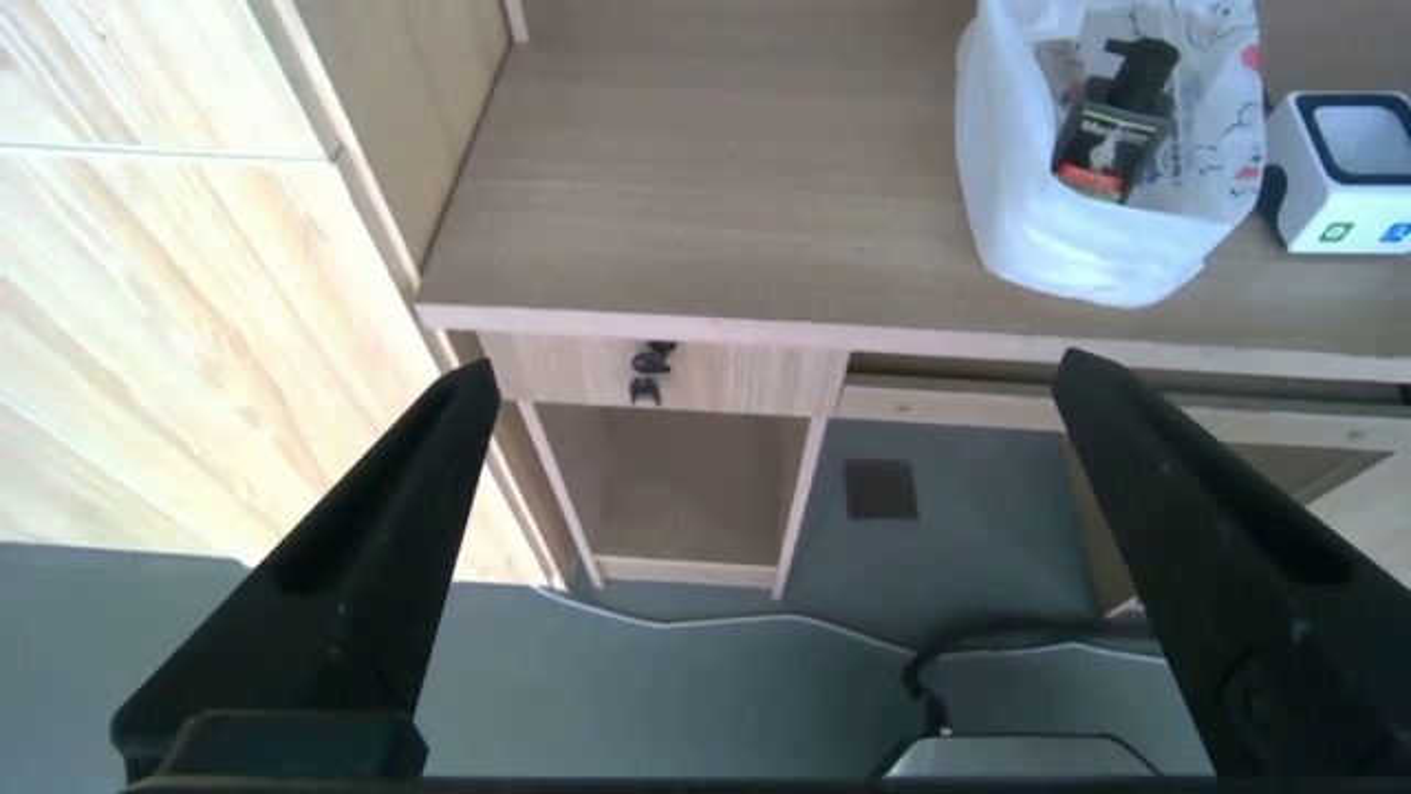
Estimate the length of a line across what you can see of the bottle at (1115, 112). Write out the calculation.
Real span ~ 6.1 cm
Endpoints: (1083, 95), (1163, 138)
Apparent span = sqrt((1163 - 1083)**2 + (138 - 95)**2) = 91 px
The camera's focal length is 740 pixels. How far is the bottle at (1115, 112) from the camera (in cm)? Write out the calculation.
Distance = focal length * real span / apparent span = 740 * 6.1 / 91 = 49.6 cm
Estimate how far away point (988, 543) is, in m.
1.197
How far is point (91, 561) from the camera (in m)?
1.194
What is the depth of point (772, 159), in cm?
60.9
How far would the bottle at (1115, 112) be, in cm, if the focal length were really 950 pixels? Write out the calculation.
Distance = focal length * real span / apparent span = 950 * 6.1 / 91 = 63.7 cm
